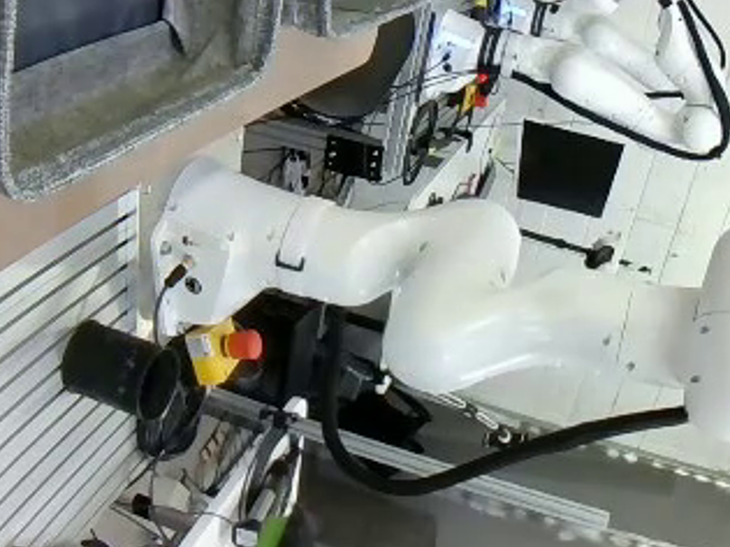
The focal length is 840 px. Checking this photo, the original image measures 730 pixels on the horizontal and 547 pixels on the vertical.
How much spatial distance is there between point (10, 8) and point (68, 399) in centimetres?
63.2

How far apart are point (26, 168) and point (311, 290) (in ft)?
1.79

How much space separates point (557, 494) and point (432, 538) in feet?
2.33

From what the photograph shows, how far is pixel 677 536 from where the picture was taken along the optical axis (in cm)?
354.4

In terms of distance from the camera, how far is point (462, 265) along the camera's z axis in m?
0.87

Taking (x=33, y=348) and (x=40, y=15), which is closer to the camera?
(x=40, y=15)

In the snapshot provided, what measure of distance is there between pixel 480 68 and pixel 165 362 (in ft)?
4.81

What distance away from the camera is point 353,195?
85.16 inches

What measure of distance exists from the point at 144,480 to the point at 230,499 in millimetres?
126

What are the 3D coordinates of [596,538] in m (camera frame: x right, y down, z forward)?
(0.996, 1.167, 3.459)

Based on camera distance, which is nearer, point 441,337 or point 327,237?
point 441,337

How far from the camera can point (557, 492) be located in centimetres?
372.2

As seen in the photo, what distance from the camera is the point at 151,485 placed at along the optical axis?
3.674 feet

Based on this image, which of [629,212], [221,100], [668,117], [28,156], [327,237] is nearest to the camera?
[28,156]

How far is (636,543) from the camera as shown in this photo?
3.45 m

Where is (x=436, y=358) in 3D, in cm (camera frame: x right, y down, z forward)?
(7.0, 8.4, 82.8)

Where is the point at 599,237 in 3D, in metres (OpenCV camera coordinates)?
(0.985, -0.157, 3.457)

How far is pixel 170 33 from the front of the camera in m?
0.57

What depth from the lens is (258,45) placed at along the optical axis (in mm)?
578

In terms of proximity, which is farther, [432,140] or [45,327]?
[432,140]

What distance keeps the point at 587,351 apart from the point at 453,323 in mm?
138

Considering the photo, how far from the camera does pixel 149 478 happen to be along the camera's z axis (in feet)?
3.66

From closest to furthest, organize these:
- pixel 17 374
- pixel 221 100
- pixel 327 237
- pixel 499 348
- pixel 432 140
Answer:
1. pixel 221 100
2. pixel 17 374
3. pixel 499 348
4. pixel 327 237
5. pixel 432 140
